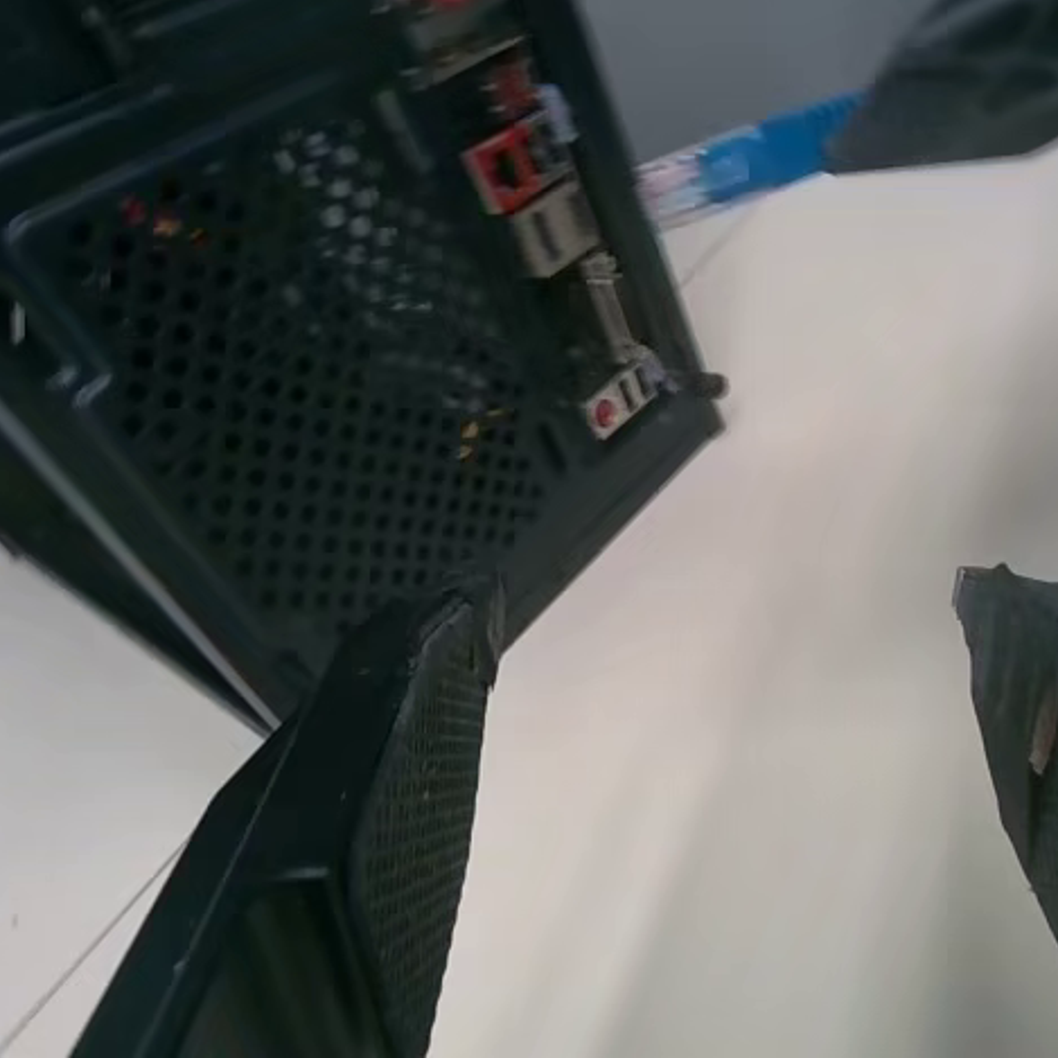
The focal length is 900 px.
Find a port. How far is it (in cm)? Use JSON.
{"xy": [556, 233], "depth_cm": 27.1}
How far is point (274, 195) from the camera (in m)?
0.21
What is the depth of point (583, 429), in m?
0.29
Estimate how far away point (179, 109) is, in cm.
18.8
